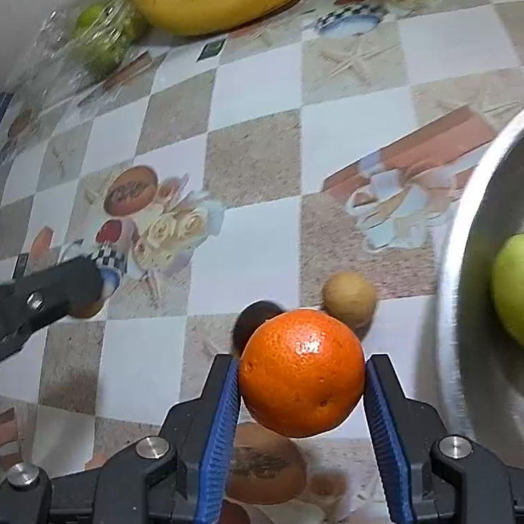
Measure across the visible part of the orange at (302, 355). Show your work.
Real size ≈ 3.8 cm
Opposite edges: (302, 308), (302, 438)
Size in the image = 438 - 308 = 130 px
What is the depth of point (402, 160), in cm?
21.2
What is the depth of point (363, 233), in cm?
20.6
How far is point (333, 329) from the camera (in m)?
0.122
